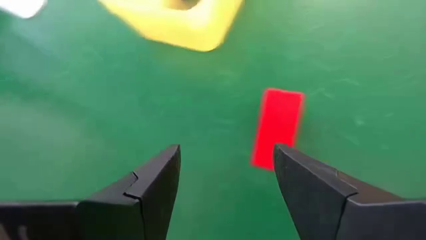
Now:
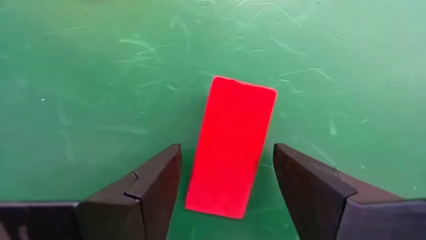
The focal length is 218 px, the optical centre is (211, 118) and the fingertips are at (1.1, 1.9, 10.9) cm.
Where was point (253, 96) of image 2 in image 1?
[289, 98]
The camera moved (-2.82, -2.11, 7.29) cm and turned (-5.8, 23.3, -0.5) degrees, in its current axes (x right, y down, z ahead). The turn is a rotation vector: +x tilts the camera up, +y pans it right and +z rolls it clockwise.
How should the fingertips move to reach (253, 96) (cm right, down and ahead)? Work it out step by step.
In image 1: (289, 98)
Lens distortion: small
Corrected for the turn = (289, 98) rotated by (5.8, -23.3, 0.5) degrees = (198, 77)
Disparity in x = 198 - 253 = -55 px
Pixels from centre = 198 - 211 = -13 px
Depth = (focal length · move right - pixels from centre · move ahead) / disparity = (218 · (-2.82) - (-13) · 7.29) / (-55) = (-614.76 - (-94.77)) / (-55) = -519.99 / (-55) = 9.5 cm
Right of the camera = (x - centre x) · depth / focal length = (253 - 211) · 9.5 / 218 = 1.8 cm
Down from the camera = (y - centre y) · depth / focal length = (96 - 118) · 9.5 / 218 = -1.0 cm
Offset = (right, down, depth) - fingertips = (1.8, -1.0, 9.5) - (1.1, 1.9, 10.9) = (0.7, -2.9, -1.4) cm
Between the fingers? no
